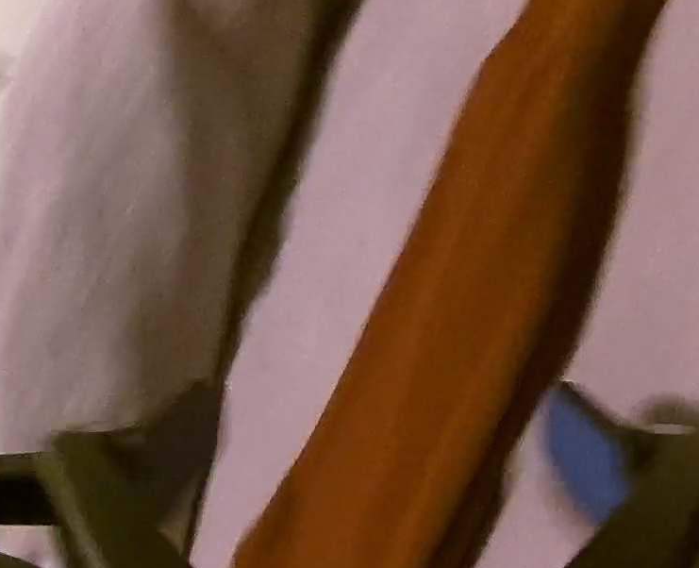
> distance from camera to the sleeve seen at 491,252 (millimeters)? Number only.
219
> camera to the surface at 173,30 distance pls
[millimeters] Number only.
383
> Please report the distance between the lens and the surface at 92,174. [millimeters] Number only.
406
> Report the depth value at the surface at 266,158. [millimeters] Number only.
429
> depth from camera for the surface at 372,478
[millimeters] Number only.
262
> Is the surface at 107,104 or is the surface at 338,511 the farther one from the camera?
surface at 107,104
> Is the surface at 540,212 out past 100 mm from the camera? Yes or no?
yes
